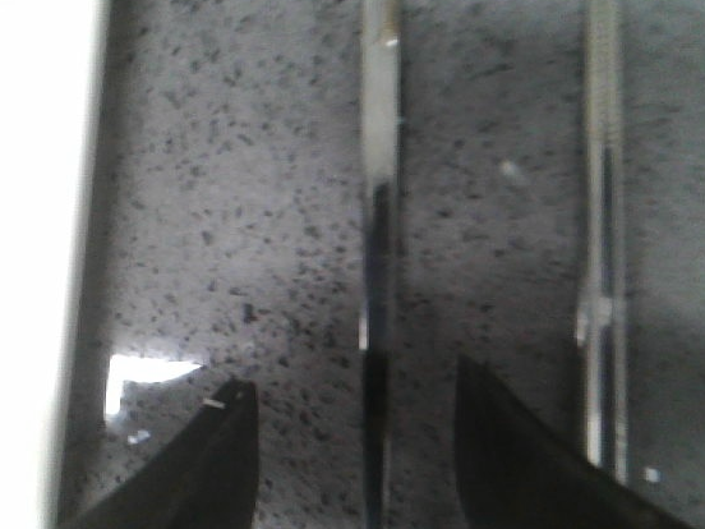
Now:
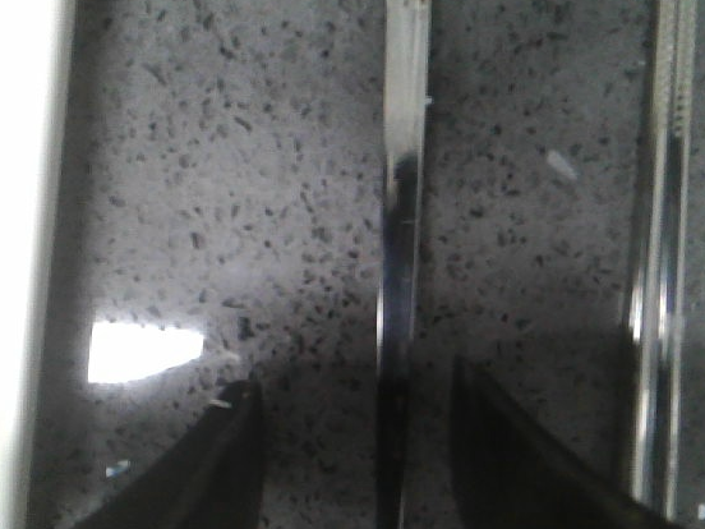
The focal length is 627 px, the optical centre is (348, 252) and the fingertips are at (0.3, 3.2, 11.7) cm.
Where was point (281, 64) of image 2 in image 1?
[276, 90]
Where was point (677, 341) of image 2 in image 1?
[621, 324]
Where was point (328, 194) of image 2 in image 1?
[318, 198]
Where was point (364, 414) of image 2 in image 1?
[352, 388]
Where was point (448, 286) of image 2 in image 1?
[422, 276]
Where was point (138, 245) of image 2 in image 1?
[157, 242]
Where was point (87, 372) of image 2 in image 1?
[112, 352]
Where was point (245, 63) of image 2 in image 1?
[247, 89]
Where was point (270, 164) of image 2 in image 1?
[268, 173]
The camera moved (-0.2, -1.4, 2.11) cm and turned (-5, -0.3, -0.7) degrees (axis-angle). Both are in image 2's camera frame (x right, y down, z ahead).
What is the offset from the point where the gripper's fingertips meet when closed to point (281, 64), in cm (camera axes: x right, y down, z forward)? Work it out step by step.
Same point in image 1: (276, 90)
Lens distortion: small
Corrected for the turn = (276, 90) rotated by (5, 0.3, 0.7) degrees = (280, 29)
Shift in y = 29 − 64 = -35 px
Pixels from centre = 29 − 252 = -223 px
Depth = (focal length × move down − pixels from centre × move ahead) ÷ shift = (627 × (-1.4) − (-223) × 2.11) ÷ (-35) = (-877.8 − (-470.53)) ÷ (-35) = -407.27 ÷ (-35) = 11.6 cm
Right of the camera = (x − centre x) × depth ÷ focal length = (281 − 348) × 11.6 ÷ 627 = -1.2 cm
Down from the camera = (y − centre y) × depth ÷ focal length = (64 − 252) × 11.6 ÷ 627 = -3.5 cm
Offset = (right, down, depth) − fingertips = (-1.2, -3.5, 11.6) − (0.3, 3.2, 11.7) = (-1.5, -6.7, -0.1) cm
Between the fingers? no
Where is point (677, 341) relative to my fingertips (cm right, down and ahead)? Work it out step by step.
Same point in image 1: (621, 324)
Lens distortion: small
Corrected for the turn = (621, 324) rotated by (5, 0.3, 0.7) degrees = (623, 272)
Shift in y = 272 − 341 = -69 px
Pixels from centre = 272 − 252 = 20 px
Depth = (focal length × move down − pixels from centre × move ahead) ÷ shift = (627 × (-1.4) − 20 × 2.11) ÷ (-69) = (-877.8 − 42.2) ÷ (-69) = -920 ÷ (-69) = 13.3 cm
Right of the camera = (x − centre x) × depth ÷ focal length = (677 − 348) × 13.3 ÷ 627 = 7.0 cm
Down from the camera = (y − centre y) × depth ÷ focal length = (341 − 252) × 13.3 ÷ 627 = 1.9 cm
Offset = (right, down, depth) − fingertips = (7.0, 1.9, 13.3) − (0.3, 3.2, 11.7) = (6.7, -1.3, 1.6) cm
Between the fingers? no
